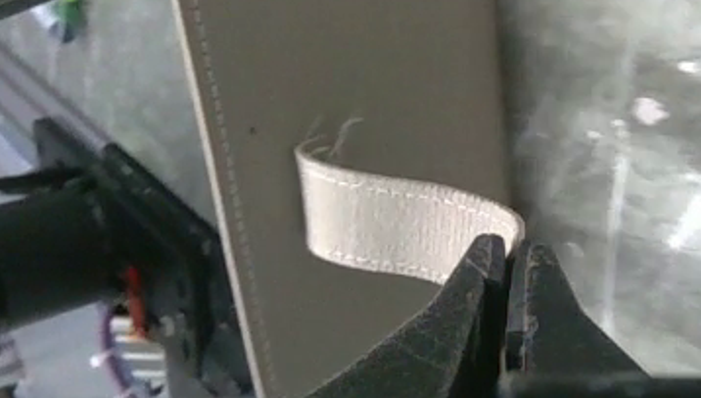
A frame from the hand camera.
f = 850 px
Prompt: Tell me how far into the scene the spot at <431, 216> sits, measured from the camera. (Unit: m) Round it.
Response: Somewhere near 0.18 m.

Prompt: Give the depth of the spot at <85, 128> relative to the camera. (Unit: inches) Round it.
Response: It's about 20 in away.

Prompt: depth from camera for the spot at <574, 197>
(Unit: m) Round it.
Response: The spot at <574, 197> sits about 0.21 m away.

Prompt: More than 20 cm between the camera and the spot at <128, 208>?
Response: Yep.

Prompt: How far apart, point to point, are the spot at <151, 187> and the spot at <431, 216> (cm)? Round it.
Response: approx 30 cm

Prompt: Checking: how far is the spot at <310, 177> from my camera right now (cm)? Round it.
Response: Its depth is about 19 cm.

